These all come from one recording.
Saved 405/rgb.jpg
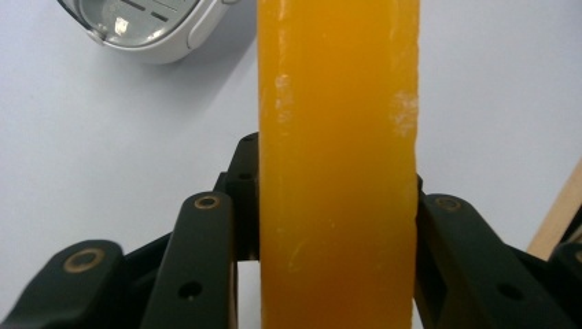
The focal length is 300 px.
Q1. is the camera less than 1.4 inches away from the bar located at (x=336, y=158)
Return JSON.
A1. {"value": false}

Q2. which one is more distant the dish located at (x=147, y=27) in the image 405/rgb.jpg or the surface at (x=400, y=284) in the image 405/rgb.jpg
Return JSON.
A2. {"value": "dish located at (x=147, y=27) in the image 405/rgb.jpg"}

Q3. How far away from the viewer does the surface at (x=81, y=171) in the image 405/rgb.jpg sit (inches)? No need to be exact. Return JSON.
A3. {"value_in": 8}

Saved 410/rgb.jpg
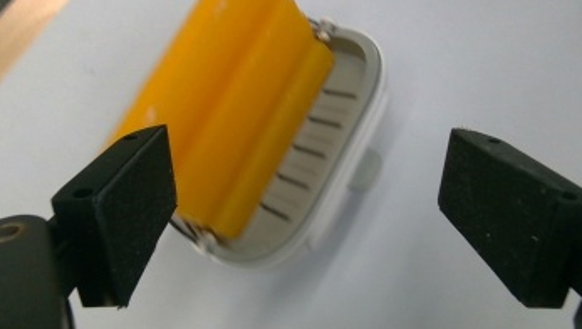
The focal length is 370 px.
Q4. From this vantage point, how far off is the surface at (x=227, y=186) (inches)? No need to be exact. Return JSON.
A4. {"value_in": 7}

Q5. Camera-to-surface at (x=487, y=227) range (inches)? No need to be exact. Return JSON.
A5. {"value_in": 4}

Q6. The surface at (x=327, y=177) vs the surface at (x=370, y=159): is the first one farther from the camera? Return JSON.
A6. {"value": false}

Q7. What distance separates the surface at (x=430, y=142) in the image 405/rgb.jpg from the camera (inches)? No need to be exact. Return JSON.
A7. {"value_in": 8}

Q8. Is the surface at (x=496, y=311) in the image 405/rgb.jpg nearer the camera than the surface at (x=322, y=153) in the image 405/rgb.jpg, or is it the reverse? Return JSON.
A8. {"value": "surface at (x=496, y=311) in the image 405/rgb.jpg"}

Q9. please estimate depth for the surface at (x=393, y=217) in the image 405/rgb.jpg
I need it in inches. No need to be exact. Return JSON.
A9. {"value_in": 3}

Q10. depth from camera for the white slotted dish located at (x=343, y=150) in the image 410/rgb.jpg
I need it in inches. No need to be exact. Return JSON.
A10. {"value_in": 7}

